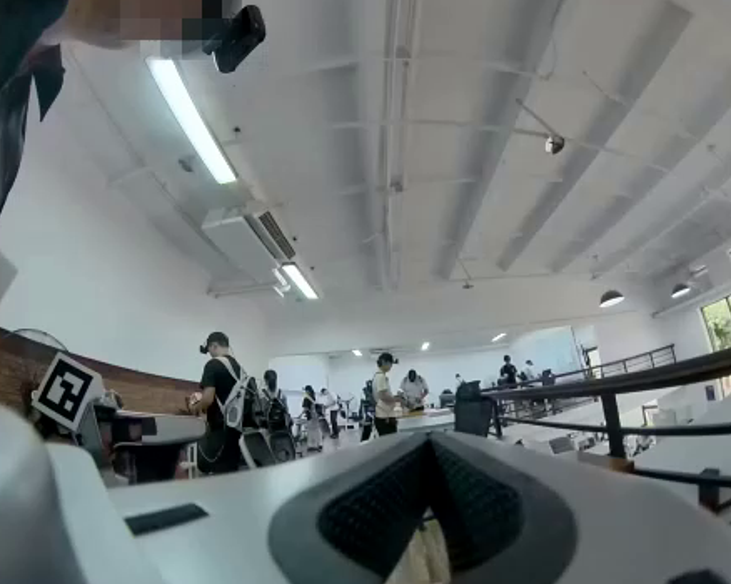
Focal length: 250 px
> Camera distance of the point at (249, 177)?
2.61 meters
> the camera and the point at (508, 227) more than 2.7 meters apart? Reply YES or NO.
YES
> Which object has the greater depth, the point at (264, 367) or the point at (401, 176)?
the point at (264, 367)
